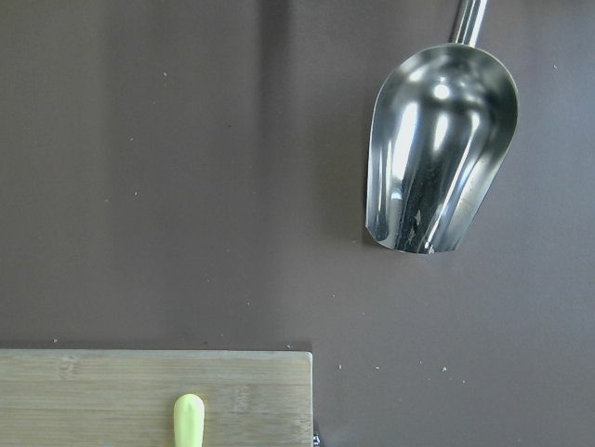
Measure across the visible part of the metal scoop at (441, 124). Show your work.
True span ≈ 9.7 cm
Opposite edges: (372, 113), (512, 137)
Apparent span = √((512 − 372)² + (137 − 113)²) = 142 px
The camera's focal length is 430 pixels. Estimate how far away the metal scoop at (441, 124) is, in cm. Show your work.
Depth = focal length × true span / apparent span = 430 × 9.7 / 142 = 29.4 cm
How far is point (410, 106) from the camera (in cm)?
30.8
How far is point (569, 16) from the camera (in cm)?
32.8
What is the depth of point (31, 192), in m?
0.34
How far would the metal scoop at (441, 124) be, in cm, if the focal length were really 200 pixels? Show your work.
Depth = focal length × true span / apparent span = 200 × 9.7 / 142 = 13.7 cm
